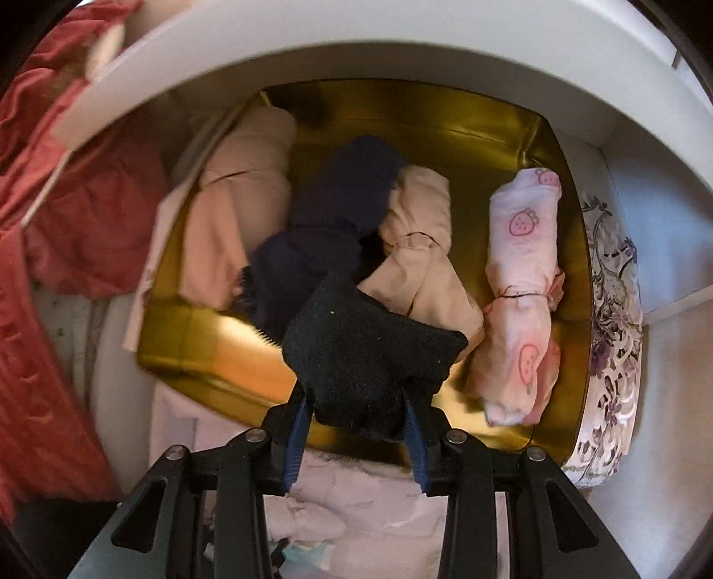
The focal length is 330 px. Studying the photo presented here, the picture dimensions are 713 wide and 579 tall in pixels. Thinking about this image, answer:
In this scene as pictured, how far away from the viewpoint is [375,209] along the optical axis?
8.04 inches

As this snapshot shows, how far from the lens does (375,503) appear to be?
1.109 ft

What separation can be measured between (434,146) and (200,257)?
219 mm

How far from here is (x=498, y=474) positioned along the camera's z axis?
0.062 metres

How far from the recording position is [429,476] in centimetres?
6.1

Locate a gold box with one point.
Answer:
[445,115]

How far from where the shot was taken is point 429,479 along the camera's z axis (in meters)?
0.061

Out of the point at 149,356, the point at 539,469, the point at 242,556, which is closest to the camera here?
the point at 242,556

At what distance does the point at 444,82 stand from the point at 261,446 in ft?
1.260

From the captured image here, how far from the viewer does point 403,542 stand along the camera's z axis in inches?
12.95

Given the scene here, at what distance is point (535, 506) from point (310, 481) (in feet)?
1.171

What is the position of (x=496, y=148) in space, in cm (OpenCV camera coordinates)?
(12.2, -14.7, 25.9)

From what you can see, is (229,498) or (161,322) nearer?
(229,498)

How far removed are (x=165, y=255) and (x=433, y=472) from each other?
0.253 m

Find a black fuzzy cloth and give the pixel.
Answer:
(365, 352)

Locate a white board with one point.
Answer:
(356, 45)

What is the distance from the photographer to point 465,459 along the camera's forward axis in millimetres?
62

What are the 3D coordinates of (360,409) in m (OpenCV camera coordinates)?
(-0.001, 0.031, 0.095)

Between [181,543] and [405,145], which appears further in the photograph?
[405,145]

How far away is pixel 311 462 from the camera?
35.2 cm
